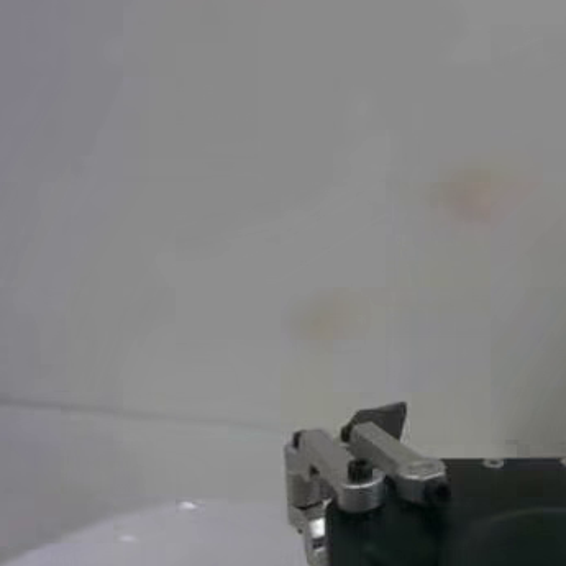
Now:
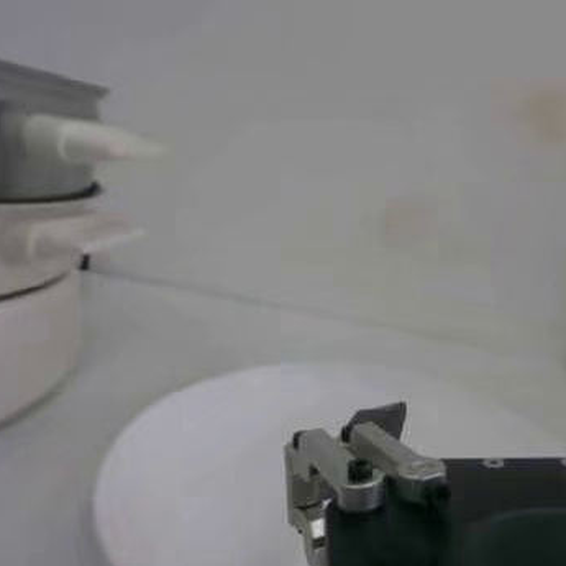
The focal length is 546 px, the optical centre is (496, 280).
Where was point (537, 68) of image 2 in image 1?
[442, 144]
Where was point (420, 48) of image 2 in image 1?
[316, 134]
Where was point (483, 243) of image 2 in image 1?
[401, 330]
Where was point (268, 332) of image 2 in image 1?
[156, 456]
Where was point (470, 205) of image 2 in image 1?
[384, 292]
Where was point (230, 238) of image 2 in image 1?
[118, 350]
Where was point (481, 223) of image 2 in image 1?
[398, 309]
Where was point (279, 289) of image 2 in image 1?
[178, 400]
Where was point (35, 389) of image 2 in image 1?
out of view
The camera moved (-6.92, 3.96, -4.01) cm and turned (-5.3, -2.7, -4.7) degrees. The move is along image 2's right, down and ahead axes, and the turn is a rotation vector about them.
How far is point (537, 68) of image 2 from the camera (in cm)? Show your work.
Match in image 1: (442, 144)
Lens distortion: small
Corrected for the turn = (442, 144) rotated by (5.3, 2.7, 4.7) degrees = (480, 86)
Disparity in x = 480 − 537 = -57 px
Pixels from centre = 480 − 496 = -16 px
Depth = (focal length × move right − pixels from centre × move ahead) ÷ disparity = (546 × (-6.92) − (-16) × (-4.01)) ÷ (-57) = (-3778.32 − 64.16) ÷ (-57) = -3842.48 ÷ (-57) = 67.4 cm
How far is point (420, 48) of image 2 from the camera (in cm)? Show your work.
Match in image 1: (316, 134)
Lens distortion: small
Corrected for the turn = (316, 134) rotated by (5.3, 2.7, 4.7) degrees = (354, 67)
Disparity in x = 354 − 420 = -66 px
Pixels from centre = 354 − 496 = -142 px
Depth = (focal length × move right − pixels from centre × move ahead) ÷ disparity = (546 × (-6.92) − (-142) × (-4.01)) ÷ (-66) = (-3778.32 − 569.42) ÷ (-66) = -4347.74 ÷ (-66) = 65.9 cm
